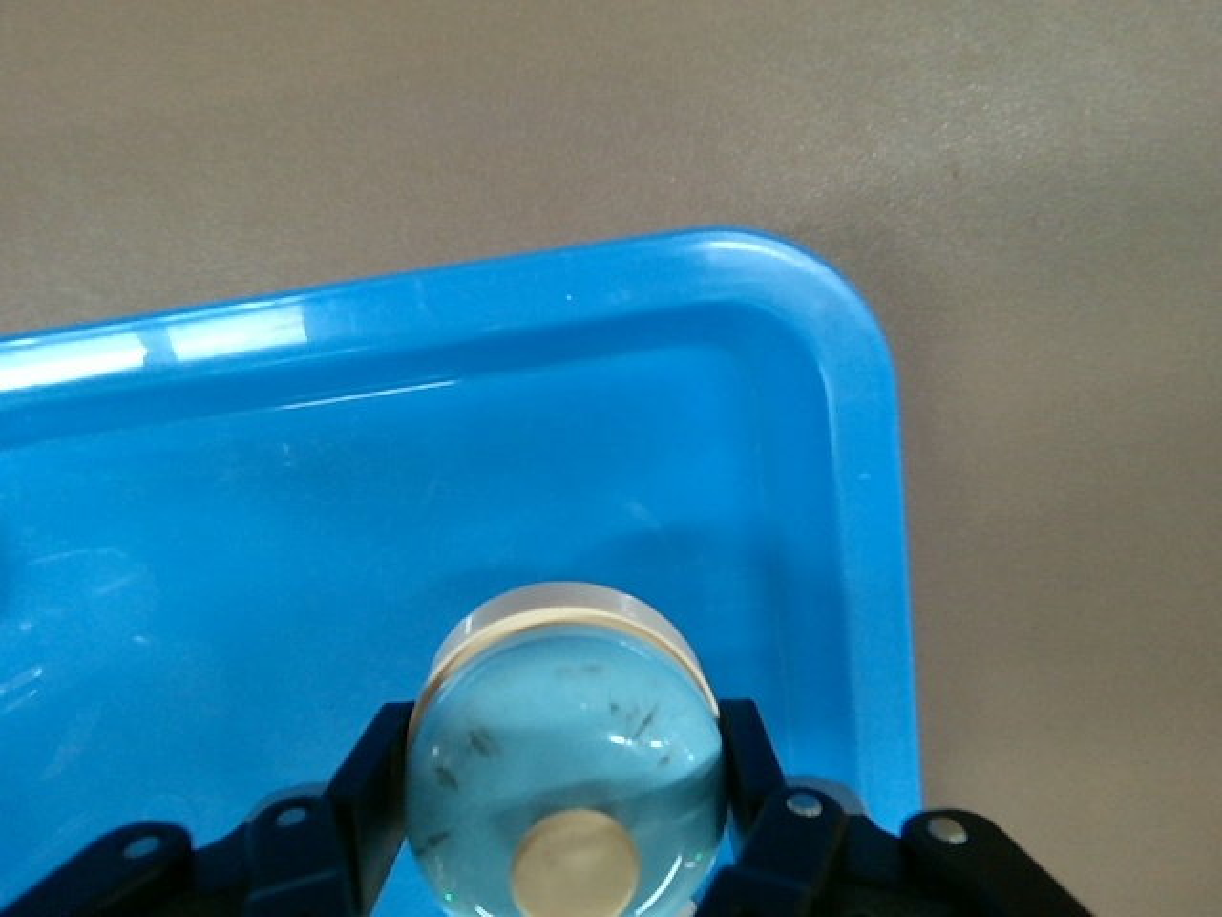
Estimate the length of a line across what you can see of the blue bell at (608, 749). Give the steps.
Physical size ≈ 5.4 cm
Edge pixels: (407, 749), (722, 749)
Apparent size = 722 − 407 = 315 px
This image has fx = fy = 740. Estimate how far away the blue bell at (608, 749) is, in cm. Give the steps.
Depth = focal length × physical size / apparent size = 740 × 5.4 / 315 = 12.7 cm
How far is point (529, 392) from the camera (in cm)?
17.6
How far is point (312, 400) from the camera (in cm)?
17.7
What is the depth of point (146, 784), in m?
0.202
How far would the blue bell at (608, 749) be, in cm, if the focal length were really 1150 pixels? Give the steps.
Depth = focal length × physical size / apparent size = 1150 × 5.4 / 315 = 19.7 cm
